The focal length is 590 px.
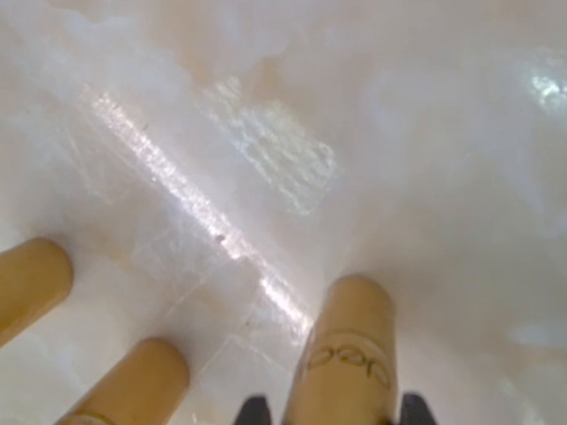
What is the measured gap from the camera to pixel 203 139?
5.84 inches

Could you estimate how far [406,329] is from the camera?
0.15 metres

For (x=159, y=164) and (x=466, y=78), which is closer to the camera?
(x=466, y=78)

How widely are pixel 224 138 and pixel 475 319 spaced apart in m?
0.07

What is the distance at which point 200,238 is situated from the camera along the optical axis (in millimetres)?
154

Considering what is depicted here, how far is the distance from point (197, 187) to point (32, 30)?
2.28 inches

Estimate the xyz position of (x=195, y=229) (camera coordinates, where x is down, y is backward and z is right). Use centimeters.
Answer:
(0.3, -15.4, -2.2)

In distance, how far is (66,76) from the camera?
0.15 m

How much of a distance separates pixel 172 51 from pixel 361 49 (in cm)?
4.7

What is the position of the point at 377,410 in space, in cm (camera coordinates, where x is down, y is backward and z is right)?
(2.7, -9.4, 1.4)

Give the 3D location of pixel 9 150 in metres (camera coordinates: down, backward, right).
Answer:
(-0.017, -0.163, -0.072)

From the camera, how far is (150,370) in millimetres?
150

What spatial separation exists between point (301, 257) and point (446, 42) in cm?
5.9

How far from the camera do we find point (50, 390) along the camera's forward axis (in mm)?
174

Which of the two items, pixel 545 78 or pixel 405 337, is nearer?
pixel 545 78

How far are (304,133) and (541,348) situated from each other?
72 millimetres

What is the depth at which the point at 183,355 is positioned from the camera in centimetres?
16.2

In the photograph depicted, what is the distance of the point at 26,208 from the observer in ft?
0.54

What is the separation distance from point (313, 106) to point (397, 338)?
0.182 ft

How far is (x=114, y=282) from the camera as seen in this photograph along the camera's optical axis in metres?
0.16
